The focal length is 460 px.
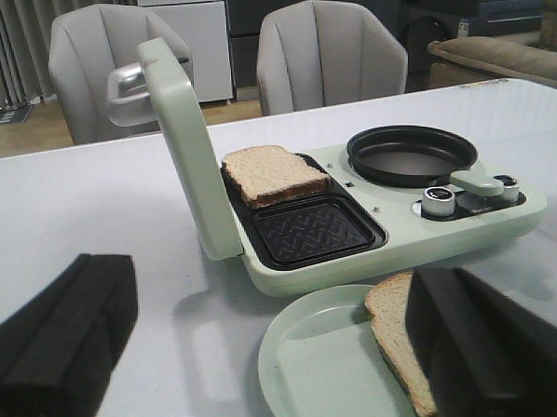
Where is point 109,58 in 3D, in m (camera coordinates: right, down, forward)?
(-0.597, -0.531, 1.592)

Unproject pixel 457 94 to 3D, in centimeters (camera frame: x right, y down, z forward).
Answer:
(40.8, -26.0, 104.0)

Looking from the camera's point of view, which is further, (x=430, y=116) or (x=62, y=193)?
(x=430, y=116)

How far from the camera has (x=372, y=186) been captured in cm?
55.6

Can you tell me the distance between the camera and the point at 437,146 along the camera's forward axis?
2.127ft

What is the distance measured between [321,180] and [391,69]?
0.963 meters

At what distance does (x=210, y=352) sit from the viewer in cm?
42.3

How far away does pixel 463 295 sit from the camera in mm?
95

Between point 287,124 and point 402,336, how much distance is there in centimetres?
59.8

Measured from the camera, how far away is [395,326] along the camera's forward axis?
0.412 metres

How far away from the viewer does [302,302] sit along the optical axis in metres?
0.441

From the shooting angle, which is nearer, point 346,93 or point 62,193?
point 62,193

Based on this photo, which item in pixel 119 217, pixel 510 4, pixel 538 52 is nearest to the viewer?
pixel 119 217

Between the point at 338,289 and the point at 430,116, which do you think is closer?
the point at 338,289

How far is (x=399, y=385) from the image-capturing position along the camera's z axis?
1.253 ft

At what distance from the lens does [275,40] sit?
134.2 cm

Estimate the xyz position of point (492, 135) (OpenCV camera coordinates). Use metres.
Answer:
(0.385, -0.132, 0.828)

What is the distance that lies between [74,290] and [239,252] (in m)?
0.312

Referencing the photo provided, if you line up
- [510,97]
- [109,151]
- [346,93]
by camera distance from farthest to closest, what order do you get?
[346,93]
[510,97]
[109,151]

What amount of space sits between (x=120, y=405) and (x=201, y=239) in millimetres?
148

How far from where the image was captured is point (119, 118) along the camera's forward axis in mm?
367

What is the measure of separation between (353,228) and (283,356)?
0.505 feet

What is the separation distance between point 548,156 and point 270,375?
0.609m
